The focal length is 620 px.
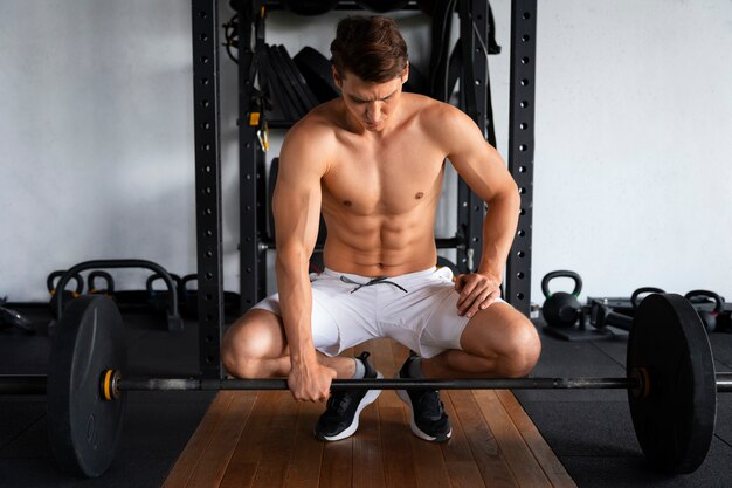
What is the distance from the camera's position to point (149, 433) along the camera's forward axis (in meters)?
1.83

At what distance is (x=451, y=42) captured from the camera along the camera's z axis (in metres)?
3.37

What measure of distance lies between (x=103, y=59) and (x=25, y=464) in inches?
94.1

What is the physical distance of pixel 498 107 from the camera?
3.36 meters

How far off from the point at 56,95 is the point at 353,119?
2398 mm

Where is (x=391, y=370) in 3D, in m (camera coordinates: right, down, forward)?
(0.10, 0.50, 2.43)

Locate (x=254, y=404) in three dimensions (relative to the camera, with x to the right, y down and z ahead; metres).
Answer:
(-0.38, 0.54, 2.07)

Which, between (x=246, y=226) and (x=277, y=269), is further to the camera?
(x=246, y=226)

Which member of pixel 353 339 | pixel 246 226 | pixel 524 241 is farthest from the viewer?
pixel 246 226

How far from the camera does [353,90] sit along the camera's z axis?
151 centimetres

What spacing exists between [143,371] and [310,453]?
3.30 ft

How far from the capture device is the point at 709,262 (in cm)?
348

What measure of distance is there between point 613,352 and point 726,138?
1547 millimetres

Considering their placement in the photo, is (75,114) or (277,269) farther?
(75,114)

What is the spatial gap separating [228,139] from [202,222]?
4.25 feet

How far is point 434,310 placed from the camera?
172cm

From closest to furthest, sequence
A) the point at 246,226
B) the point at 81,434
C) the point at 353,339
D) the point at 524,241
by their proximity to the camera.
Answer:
the point at 81,434 < the point at 353,339 < the point at 524,241 < the point at 246,226

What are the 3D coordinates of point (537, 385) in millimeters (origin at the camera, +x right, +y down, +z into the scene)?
(415, 343, 1496)

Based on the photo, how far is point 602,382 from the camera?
1.54m

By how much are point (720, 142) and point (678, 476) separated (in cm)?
245

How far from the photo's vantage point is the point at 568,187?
3.40m

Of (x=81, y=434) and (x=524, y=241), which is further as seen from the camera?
(x=524, y=241)

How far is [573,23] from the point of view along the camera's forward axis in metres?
3.29
